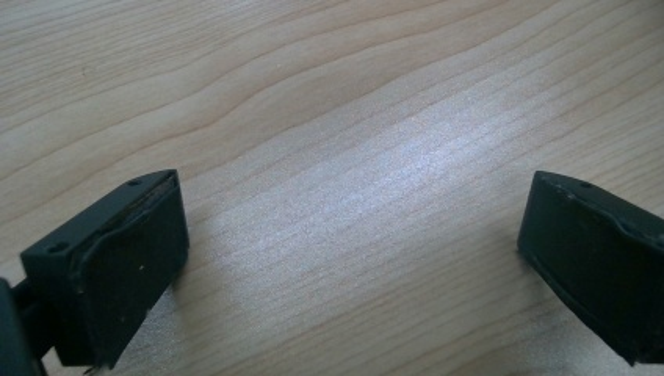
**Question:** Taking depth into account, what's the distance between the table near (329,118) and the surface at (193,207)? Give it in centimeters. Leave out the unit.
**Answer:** 5.3

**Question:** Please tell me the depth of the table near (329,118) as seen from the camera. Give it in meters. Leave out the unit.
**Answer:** 0.117

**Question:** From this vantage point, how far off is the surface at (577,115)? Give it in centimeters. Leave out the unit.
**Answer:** 12.1

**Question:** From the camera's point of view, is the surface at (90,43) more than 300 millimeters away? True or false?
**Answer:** false

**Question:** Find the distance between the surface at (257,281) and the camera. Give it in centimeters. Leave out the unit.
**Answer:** 9.7

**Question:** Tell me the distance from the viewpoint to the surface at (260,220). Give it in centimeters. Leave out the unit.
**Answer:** 10.3

